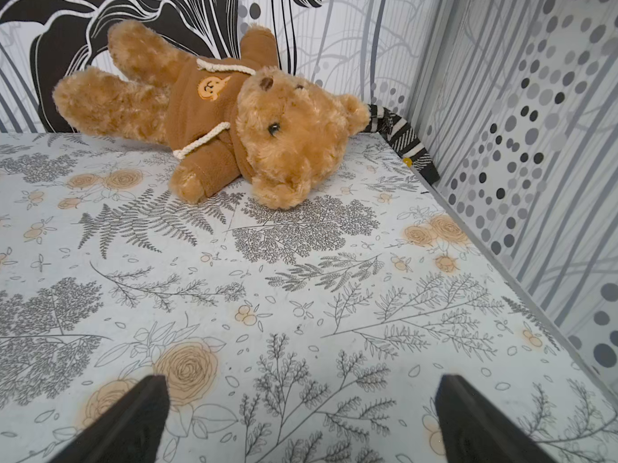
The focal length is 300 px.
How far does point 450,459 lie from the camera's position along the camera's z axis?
3.59 inches

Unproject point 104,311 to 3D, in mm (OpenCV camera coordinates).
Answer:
(-147, 54, 216)

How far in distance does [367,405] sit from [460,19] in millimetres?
461

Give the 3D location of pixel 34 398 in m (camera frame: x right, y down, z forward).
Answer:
(-0.157, 0.089, 0.173)

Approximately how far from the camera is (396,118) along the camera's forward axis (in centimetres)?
48.1

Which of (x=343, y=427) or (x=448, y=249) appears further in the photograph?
(x=448, y=249)

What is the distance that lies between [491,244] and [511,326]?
0.16m

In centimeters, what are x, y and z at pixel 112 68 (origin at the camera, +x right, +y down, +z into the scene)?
(-26.0, -20.2, 38.5)

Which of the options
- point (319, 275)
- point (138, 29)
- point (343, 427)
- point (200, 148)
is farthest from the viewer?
point (138, 29)

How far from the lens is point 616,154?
0.827 ft

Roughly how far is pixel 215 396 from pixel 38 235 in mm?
218

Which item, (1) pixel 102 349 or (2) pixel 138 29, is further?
(2) pixel 138 29

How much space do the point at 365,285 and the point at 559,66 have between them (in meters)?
0.27

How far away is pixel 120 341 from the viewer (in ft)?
0.66

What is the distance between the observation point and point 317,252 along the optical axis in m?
0.28

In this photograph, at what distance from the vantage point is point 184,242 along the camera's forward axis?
27.3 centimetres

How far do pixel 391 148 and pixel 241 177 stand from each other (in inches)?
9.33

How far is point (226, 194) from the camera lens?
333mm

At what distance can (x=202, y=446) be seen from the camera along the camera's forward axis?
0.17 meters

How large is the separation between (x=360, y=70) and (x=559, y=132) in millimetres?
265

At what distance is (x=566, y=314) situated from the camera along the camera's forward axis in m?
0.30

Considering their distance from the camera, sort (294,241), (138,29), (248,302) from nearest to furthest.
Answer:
(248,302), (294,241), (138,29)

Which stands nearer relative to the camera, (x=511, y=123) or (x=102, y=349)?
(x=102, y=349)
